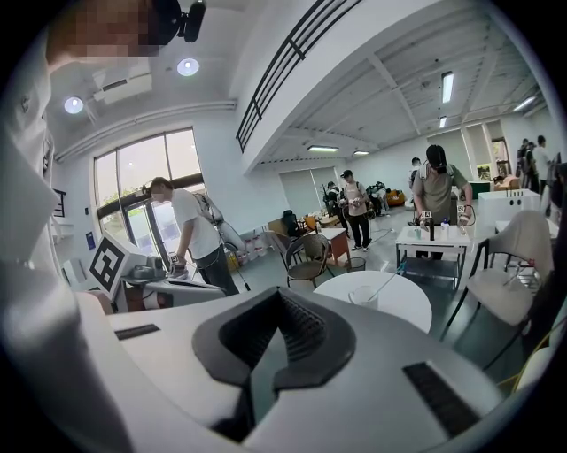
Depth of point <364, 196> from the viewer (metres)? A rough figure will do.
The depth is 2.44 m.
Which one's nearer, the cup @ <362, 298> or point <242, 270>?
Closer: the cup @ <362, 298>
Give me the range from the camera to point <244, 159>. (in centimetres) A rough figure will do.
That's 356 cm.
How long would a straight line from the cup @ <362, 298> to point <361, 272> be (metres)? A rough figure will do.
My estimate is 0.30 m.
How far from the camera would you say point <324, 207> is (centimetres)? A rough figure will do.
The camera is 556 cm from point <324, 207>.
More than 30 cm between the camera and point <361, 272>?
Yep
